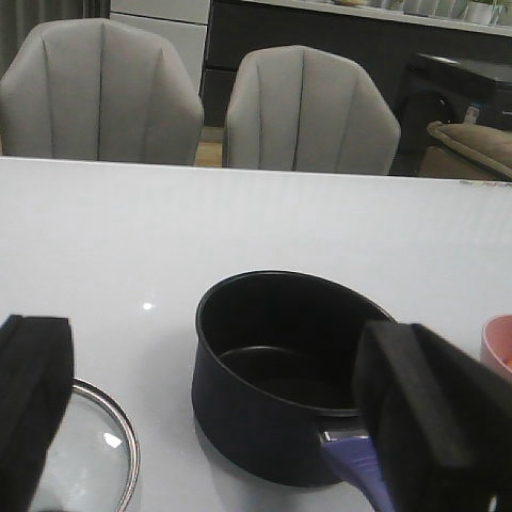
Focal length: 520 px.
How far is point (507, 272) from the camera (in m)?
0.737
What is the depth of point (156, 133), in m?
1.335
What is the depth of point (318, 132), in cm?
144.0
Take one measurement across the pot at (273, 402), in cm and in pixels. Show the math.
Actual size ≈ 17.6 cm
Edge pixels: (292, 272), (292, 484)
Size in the image = 484 - 272 = 212 px
